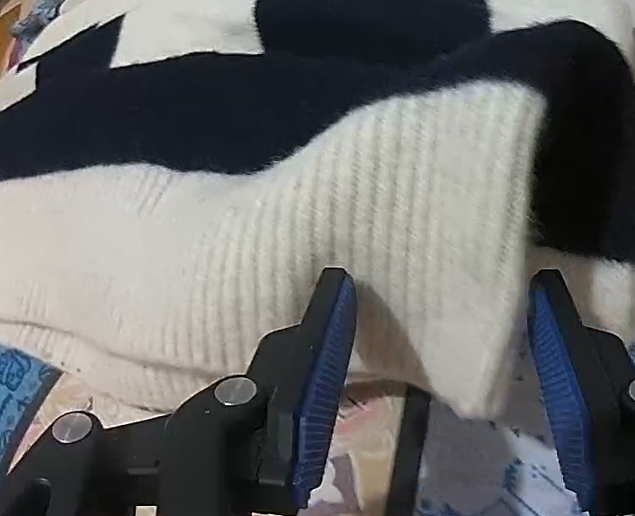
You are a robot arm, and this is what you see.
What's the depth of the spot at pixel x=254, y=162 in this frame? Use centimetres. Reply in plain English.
Looks like 16.3 centimetres.

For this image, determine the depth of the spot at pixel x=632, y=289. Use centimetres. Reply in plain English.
It's 12.7 centimetres away.

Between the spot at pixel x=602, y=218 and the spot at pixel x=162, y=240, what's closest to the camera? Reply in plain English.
The spot at pixel x=602, y=218 is nearer the lens.

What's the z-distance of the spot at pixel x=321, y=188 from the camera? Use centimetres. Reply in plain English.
About 13.2 centimetres from the camera.

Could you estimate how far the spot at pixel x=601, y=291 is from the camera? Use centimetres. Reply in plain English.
Estimated at 12.8 centimetres.

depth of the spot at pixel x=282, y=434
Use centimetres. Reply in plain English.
Depth: 8.0 centimetres.

